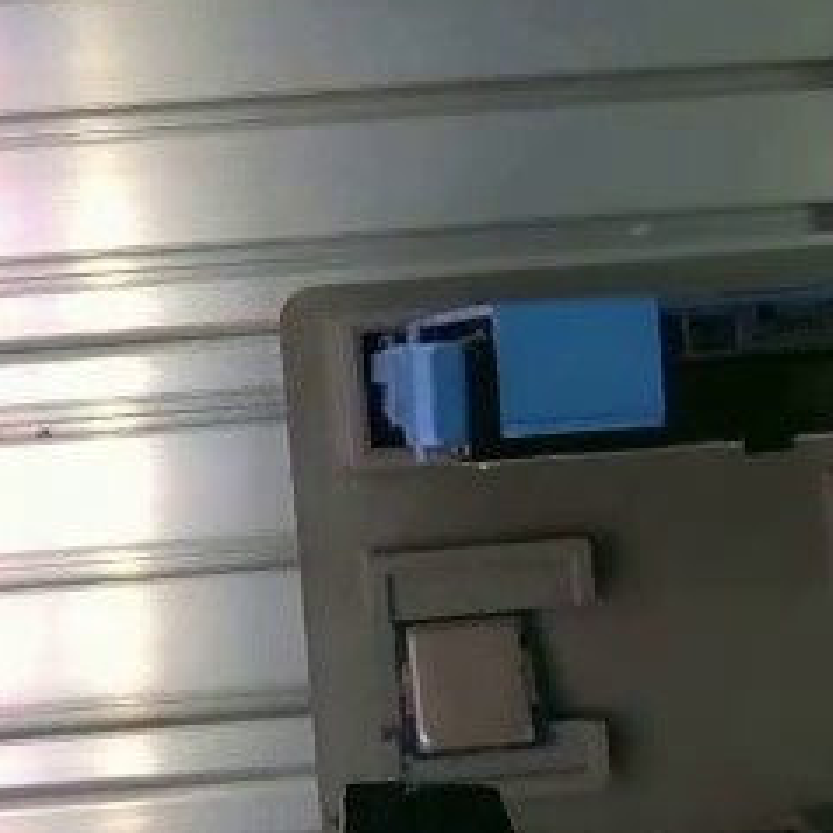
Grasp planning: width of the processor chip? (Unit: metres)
0.03
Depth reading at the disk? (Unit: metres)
0.22
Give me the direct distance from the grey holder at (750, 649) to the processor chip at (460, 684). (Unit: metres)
0.08
